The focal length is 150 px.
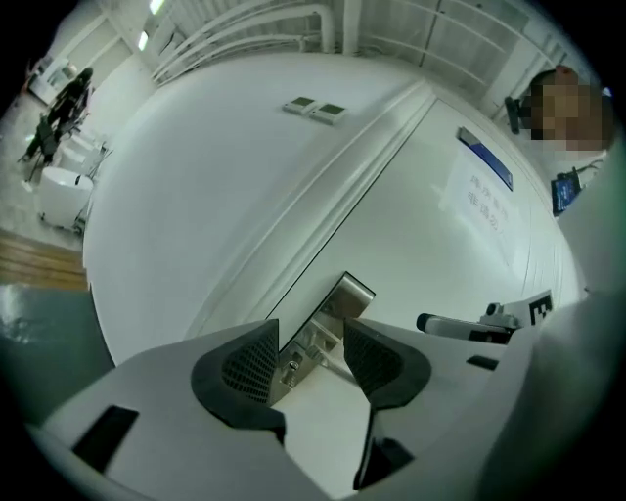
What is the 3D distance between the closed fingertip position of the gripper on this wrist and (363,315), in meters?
0.169

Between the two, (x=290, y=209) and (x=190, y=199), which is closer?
(x=290, y=209)

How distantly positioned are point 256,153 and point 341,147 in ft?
0.712

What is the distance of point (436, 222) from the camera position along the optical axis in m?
0.256

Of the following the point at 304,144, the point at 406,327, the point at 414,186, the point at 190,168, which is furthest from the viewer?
the point at 190,168

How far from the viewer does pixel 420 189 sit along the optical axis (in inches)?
10.78

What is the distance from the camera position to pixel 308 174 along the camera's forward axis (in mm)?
271

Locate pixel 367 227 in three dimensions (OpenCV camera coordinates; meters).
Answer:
(0.105, -0.040, 0.271)

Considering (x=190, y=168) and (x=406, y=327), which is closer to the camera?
(x=406, y=327)

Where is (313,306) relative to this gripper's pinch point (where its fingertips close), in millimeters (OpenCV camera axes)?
(-6, 50, 141)

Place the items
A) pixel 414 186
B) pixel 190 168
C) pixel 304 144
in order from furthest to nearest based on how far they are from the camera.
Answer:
1. pixel 190 168
2. pixel 304 144
3. pixel 414 186

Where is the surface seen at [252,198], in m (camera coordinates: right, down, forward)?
(-0.130, -0.110, 0.302)

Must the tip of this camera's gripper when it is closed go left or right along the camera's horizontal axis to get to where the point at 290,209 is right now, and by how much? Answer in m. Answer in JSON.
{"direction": "left", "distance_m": 0.049}

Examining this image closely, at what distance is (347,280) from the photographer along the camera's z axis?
251mm

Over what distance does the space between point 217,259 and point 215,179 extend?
22.4 centimetres

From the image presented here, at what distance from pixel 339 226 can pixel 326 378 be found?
0.293m

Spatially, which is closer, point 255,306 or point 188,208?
point 255,306

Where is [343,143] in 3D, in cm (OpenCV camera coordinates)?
(6.8, -22.9, 27.9)

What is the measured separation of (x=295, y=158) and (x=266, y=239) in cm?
20.7

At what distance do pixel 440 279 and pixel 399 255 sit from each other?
103 millimetres

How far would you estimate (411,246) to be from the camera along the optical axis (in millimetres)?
255

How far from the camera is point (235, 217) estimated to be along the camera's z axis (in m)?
0.296

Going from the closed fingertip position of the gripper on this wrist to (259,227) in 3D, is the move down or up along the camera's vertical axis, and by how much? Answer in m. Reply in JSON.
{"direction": "up", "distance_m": 0.092}

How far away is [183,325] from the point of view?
252mm

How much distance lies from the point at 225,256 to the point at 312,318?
0.677 ft

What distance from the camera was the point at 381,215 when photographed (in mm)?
272

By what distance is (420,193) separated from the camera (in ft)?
0.893
